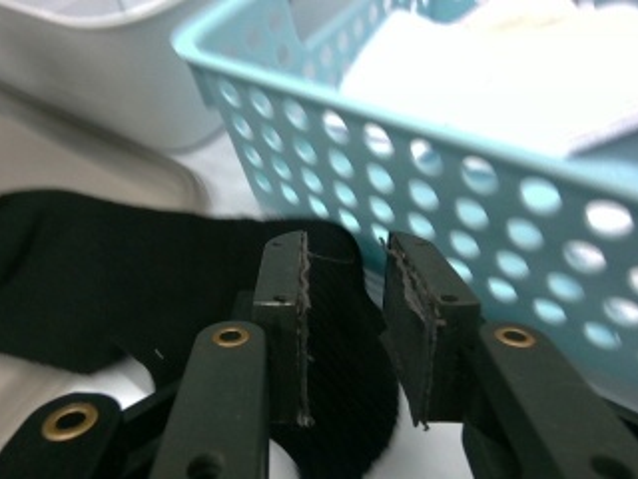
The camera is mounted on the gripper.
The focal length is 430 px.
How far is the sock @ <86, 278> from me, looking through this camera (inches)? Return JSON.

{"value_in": 7.3}

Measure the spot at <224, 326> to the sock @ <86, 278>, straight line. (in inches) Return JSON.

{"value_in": 5.6}

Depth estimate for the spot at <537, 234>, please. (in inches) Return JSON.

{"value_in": 4.5}

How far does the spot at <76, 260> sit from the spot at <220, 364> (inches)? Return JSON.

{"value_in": 6.3}

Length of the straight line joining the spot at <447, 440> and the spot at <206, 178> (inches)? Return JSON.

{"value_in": 6.5}

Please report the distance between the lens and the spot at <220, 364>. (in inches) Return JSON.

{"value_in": 2.5}

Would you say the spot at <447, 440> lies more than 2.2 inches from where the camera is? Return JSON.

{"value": true}

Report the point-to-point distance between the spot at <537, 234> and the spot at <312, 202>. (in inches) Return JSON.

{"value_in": 3.4}

